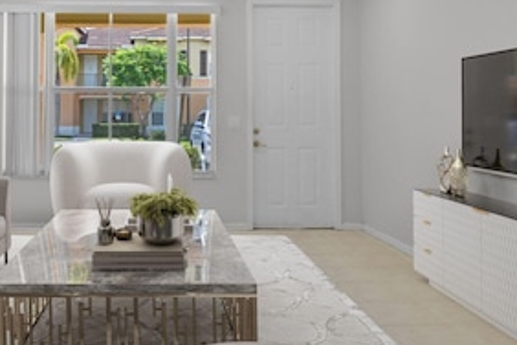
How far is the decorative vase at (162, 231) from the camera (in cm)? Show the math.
Opposite edges: (139, 233), (184, 229)
Physical size ≈ 20.5 cm
Apparent size = √((184 − 139)² + (233 − 229)²) = 45 px
Focal length ≈ 660 px
Depth = focal length × physical size / apparent size = 660 × 20.5 / 45 = 300.7 cm
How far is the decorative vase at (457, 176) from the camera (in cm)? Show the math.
Opposite edges: (457, 150), (457, 196)
Physical size ≈ 29.4 cm
Apparent size = 196 − 150 = 46 px
Depth = focal length × physical size / apparent size = 660 × 29.4 / 46 = 421.8 cm
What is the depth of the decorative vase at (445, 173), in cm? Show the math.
Opposite edges: (448, 146), (442, 192)
Physical size ≈ 30.0 cm
Apparent size = √((448 − 442)² + (192 − 146)²) = 46 px
Depth = focal length × physical size / apparent size = 660 × 30.0 / 46 = 430.4 cm
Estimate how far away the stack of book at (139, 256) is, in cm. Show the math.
Opposite edges: (92, 254), (186, 254)
Physical size ≈ 39.0 cm
Apparent size = 186 − 92 = 94 px
Depth = focal length × physical size / apparent size = 660 × 39.0 / 94 = 273.8 cm
